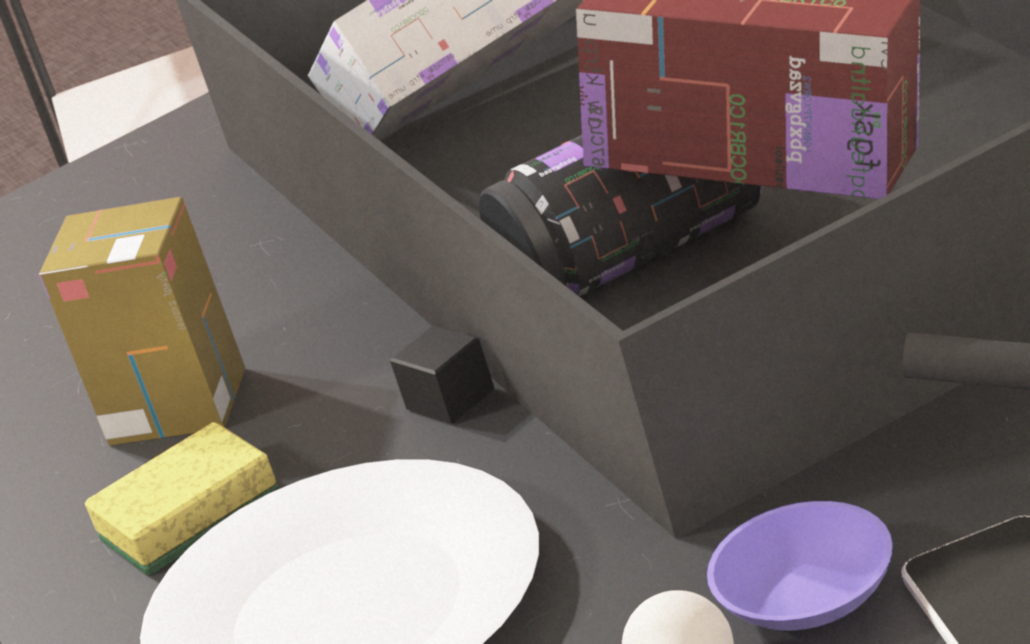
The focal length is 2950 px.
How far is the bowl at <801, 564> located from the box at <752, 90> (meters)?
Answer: Approximately 0.28 m.
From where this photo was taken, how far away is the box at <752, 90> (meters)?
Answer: Approximately 1.55 m.
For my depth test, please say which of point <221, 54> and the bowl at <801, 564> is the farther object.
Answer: Point <221, 54>.
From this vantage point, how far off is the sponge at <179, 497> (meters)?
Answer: Approximately 1.56 m.
